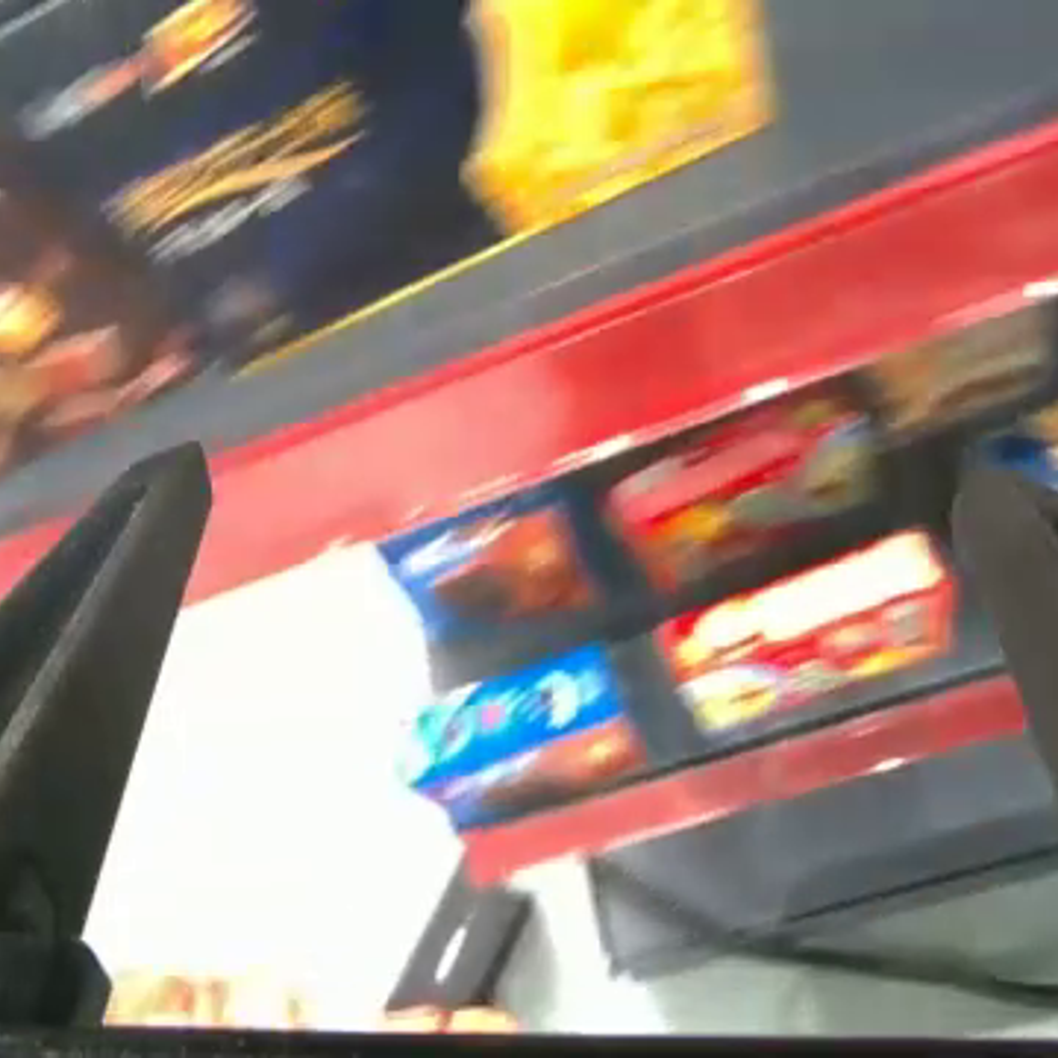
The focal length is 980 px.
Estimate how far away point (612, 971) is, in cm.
100.2
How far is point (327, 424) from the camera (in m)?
0.27
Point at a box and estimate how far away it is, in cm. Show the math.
Location: (841, 621)
Opposite edges: (682, 683), (951, 581)
Size in pixels = √((951 − 682)² + (683 − 581)²) = 288 px
Real size ≈ 14.4 cm
Distance from the camera = focal length × real size ÷ size in pixels = 980 × 14.4 ÷ 288 = 49.0 cm
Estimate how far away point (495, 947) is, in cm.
108.1
